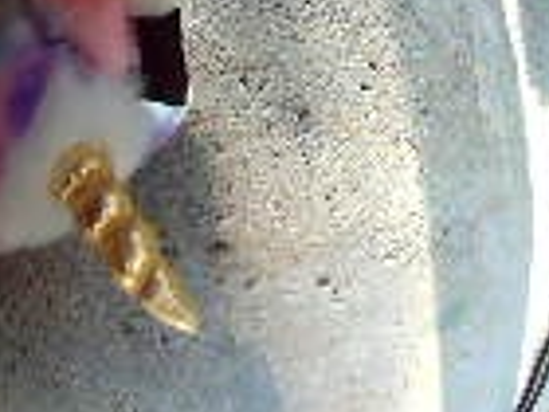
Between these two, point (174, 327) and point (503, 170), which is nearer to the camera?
point (174, 327)

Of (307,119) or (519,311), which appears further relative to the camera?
(519,311)

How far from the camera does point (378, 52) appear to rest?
110mm

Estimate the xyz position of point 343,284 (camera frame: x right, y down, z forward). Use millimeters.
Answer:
(26, 31, 114)

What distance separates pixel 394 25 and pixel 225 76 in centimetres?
7.2

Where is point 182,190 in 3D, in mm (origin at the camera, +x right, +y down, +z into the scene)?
(-30, -5, 100)

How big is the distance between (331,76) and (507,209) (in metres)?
0.12

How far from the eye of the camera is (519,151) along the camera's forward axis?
131 millimetres

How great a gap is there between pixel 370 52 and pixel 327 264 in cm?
8.6

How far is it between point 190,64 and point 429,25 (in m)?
0.10

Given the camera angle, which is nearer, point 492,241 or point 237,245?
point 237,245

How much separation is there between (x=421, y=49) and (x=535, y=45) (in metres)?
0.10

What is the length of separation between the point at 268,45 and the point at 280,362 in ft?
0.39

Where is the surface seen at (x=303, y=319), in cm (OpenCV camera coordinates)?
(1.0, 4.4, 11.2)

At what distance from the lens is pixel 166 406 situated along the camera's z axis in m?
0.10

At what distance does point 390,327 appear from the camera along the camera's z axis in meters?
0.12

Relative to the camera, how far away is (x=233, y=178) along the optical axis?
10.3 cm

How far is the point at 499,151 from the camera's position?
127 millimetres

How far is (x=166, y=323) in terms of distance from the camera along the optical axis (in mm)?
101

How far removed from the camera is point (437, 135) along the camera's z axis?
118mm

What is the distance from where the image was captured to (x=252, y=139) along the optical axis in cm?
10.3
